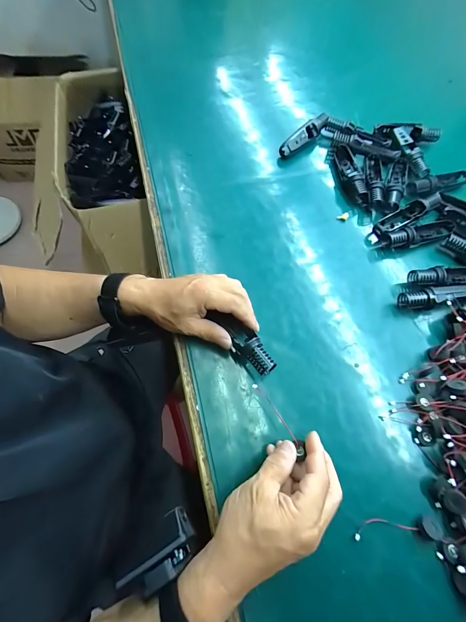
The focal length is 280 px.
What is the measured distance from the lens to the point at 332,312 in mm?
397

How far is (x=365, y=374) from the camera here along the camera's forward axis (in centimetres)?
36.5

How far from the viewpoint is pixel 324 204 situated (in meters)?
0.483

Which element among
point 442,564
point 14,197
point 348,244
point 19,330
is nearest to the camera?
point 442,564

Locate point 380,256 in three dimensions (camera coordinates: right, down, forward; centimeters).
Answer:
(24.3, -8.9, 46.9)

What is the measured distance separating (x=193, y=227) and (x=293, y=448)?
13.30 inches

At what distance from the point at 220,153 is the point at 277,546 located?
55.7 centimetres

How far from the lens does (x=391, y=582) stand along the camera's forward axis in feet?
0.930

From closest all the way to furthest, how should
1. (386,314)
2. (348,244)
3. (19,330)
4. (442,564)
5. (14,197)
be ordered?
(442,564), (19,330), (386,314), (348,244), (14,197)

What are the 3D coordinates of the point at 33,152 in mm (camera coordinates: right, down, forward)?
(-898, -714, 1282)

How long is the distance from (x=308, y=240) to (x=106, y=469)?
413 millimetres

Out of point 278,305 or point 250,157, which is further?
point 250,157

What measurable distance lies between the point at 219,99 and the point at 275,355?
54.2 cm

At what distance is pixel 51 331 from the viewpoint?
36.5cm

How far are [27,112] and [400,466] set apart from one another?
1.674m

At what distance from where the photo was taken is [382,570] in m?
0.286

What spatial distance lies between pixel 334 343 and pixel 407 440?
13.8 centimetres

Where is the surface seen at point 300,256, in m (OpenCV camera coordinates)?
(0.103, -0.083, 0.434)

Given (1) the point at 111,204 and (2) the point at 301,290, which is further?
(1) the point at 111,204

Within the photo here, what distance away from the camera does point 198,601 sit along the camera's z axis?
0.715 ft

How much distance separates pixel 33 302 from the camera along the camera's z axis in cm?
34.1

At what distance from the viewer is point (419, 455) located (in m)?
0.330

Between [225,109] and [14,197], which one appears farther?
[14,197]
